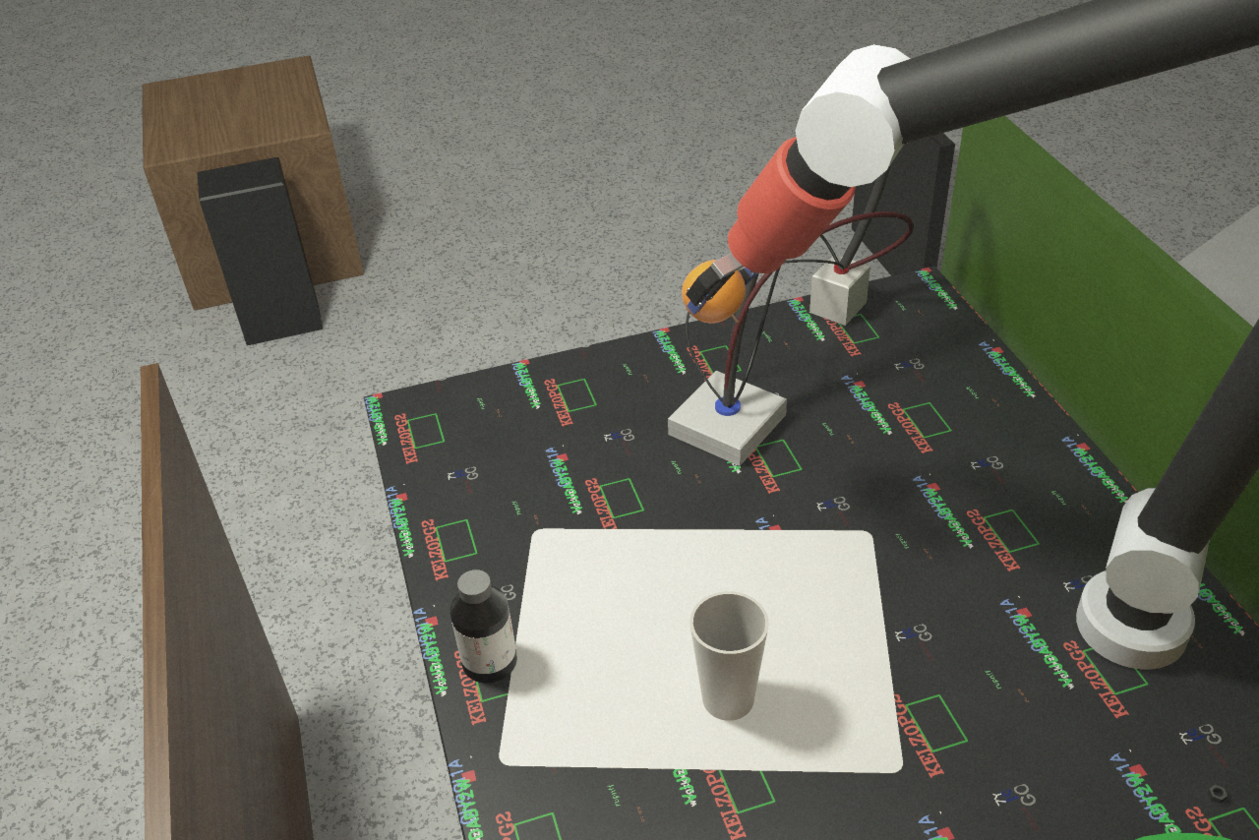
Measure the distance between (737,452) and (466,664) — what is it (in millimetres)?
398

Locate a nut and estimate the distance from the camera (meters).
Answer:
(1220, 792), 1.044 meters

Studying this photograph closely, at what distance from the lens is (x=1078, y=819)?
3.391 ft

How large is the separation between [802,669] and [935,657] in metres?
0.130

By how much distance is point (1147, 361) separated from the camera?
127.8 centimetres

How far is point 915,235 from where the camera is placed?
249.9 cm

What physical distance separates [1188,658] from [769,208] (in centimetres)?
59.9

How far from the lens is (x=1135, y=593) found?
3.588ft

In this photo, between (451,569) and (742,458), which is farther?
(742,458)

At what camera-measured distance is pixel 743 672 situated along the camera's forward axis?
106.5 centimetres

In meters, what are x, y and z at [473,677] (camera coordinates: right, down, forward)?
(-0.151, 0.249, 1.167)

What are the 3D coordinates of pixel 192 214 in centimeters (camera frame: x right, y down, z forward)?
(-92.1, -43.2, 253.9)

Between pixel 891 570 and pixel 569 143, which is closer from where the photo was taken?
pixel 891 570

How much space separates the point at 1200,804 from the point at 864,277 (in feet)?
2.458

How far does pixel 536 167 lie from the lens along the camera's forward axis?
10.125ft

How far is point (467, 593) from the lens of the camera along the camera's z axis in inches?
43.32

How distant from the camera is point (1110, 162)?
117.08 inches

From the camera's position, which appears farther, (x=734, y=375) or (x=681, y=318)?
(x=681, y=318)
